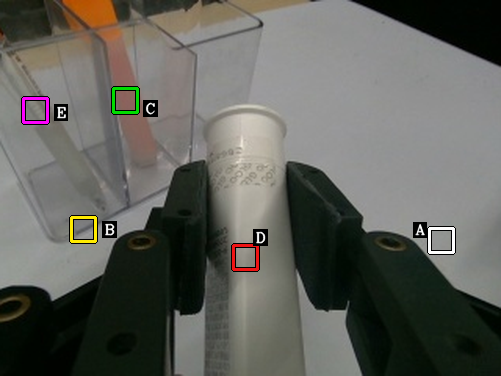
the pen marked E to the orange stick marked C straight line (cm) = 4
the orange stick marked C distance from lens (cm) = 14
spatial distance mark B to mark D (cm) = 12
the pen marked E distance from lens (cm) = 12
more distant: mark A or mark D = mark A
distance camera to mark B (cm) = 18
